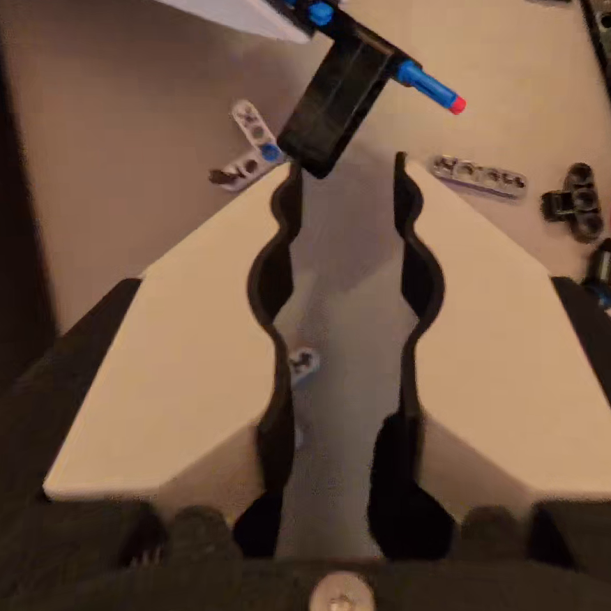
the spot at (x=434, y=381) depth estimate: 7.7 cm.
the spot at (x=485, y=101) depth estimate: 17.6 cm.
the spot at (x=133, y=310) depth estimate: 9.0 cm.
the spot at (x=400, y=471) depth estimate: 16.8 cm.
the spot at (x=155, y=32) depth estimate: 21.6 cm.
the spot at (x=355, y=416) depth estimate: 17.4 cm.
